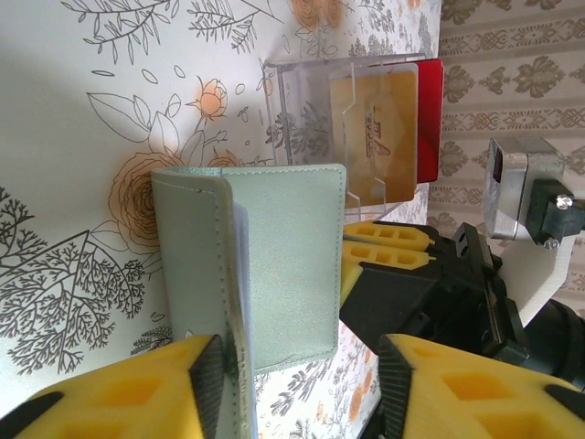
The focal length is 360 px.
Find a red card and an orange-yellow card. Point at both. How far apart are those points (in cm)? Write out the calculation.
Red card: pixel (430, 110), depth ≈ 24.8 cm
Orange-yellow card: pixel (375, 120), depth ≈ 23.0 cm
Gap across the image ≈ 4.4 cm
Depth gap = 24.8 − 23.0 = 1.8 cm
Distance = √(gap across the image² + depth gap²) = √(4.4² + 1.8²) = 4.8 cm
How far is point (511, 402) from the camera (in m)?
0.06
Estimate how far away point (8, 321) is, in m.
0.10
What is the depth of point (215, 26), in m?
0.16
